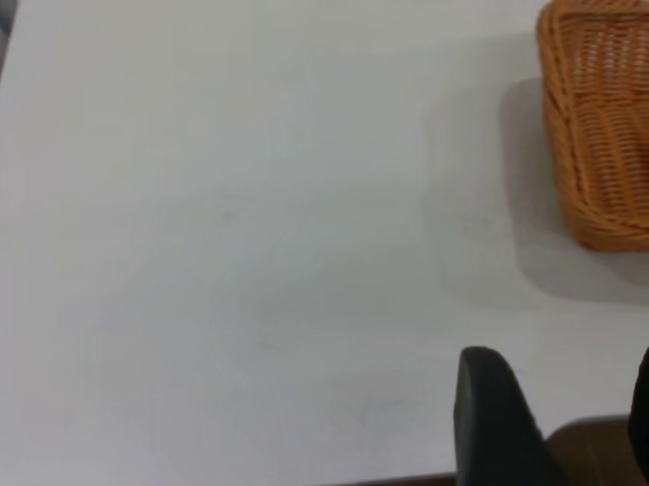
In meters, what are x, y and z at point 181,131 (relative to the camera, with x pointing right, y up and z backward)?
(-0.129, 0.103, -0.536)

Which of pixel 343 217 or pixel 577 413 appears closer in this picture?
pixel 577 413

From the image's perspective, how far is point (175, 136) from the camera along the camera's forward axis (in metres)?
0.534

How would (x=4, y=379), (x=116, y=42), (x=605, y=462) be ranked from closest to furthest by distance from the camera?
(x=605, y=462)
(x=4, y=379)
(x=116, y=42)

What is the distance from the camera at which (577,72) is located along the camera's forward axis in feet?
1.601

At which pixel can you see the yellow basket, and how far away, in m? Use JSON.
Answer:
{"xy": [599, 122], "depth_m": 0.491}

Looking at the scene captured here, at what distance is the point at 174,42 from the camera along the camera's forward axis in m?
0.583

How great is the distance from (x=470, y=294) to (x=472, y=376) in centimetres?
35.0

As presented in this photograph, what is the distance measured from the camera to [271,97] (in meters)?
0.547

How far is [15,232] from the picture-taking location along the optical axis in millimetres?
502

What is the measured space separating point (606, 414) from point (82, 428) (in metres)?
0.349

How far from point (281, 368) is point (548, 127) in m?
0.246

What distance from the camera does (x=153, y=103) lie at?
0.552 metres

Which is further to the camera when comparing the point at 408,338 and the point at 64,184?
the point at 64,184

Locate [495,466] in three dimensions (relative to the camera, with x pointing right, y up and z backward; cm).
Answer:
(2.1, -2.8, -8.2)

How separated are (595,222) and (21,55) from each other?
52.6 cm

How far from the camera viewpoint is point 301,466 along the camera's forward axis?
40.5 centimetres

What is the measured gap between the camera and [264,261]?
1.557 ft
